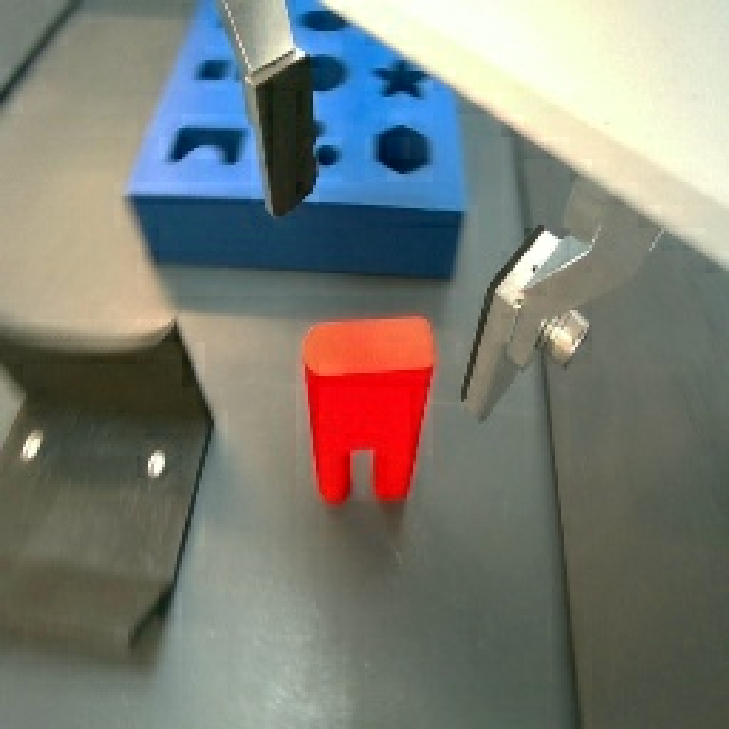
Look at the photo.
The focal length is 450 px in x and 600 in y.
does the camera sit more than 10 cm from the surface at 408,476
Answer in JSON.
Answer:
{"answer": true}
What's the z-distance of the surface at 331,200 from the camera, in centimetres? Answer in JSON.
Answer:
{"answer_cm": 29.1}
Where along the depth axis is the surface at 269,417, counting from the camera, in centimetres? Answer in JSON.
Answer:
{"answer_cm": 27.9}
Which of these two is further from the camera: the surface at 402,252, the surface at 189,704? Answer in JSON.
Answer:
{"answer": "surface at 402,252"}
What distance is the surface at 226,582 from the camera at, in centimetres? Answer in JSON.
Answer:
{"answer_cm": 23.6}
Distance, the surface at 402,252 to the surface at 155,616, in centimetres? Answer in JSON.
Answer:
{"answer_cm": 22.6}
For this image, determine the depth of the surface at 155,616. In centimetres, please. Answer in JSON.
Answer:
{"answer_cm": 22.8}
